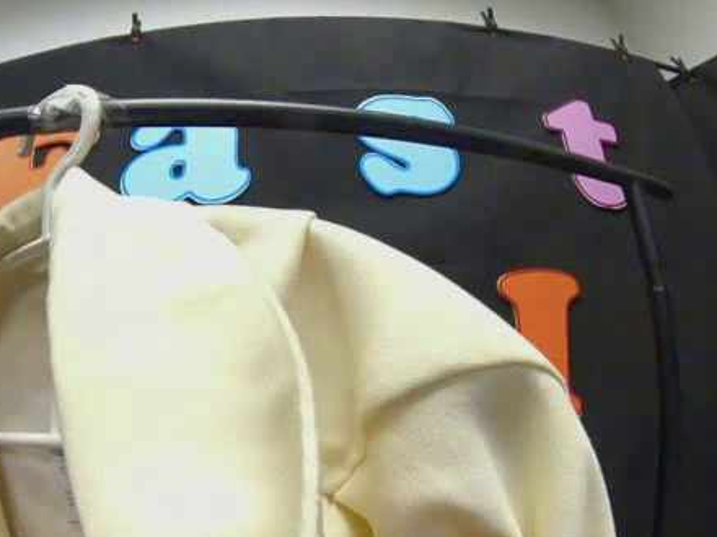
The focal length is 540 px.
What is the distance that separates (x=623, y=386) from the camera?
89.2 centimetres

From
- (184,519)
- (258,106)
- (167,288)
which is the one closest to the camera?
(184,519)

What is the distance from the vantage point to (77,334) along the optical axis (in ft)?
0.43

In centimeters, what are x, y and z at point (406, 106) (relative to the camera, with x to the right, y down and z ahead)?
(11.5, -39.1, 105.7)

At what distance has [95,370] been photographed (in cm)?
12.6

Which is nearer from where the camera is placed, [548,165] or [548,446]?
[548,446]

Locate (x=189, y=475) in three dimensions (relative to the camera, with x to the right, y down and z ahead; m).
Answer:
(-0.041, 0.058, 0.114)

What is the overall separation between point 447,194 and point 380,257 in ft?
2.76

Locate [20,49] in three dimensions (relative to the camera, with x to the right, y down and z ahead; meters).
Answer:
(-0.819, -0.741, 1.076)

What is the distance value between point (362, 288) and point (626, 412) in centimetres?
92.4

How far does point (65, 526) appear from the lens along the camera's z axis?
18.8 centimetres

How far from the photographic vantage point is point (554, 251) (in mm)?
963

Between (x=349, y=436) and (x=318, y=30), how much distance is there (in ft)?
4.02

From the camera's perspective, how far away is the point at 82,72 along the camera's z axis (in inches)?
40.90

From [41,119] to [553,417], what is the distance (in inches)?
10.38

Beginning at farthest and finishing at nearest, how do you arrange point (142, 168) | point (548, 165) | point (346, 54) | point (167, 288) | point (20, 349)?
point (346, 54) → point (142, 168) → point (548, 165) → point (20, 349) → point (167, 288)

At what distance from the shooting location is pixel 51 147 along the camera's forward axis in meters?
0.95

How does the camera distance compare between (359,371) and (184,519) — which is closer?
(184,519)

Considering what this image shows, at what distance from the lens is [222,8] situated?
1.17 metres

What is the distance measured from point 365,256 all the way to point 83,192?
0.11 metres

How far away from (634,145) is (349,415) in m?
1.24

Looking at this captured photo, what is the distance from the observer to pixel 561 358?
89.5cm

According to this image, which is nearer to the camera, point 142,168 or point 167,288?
point 167,288
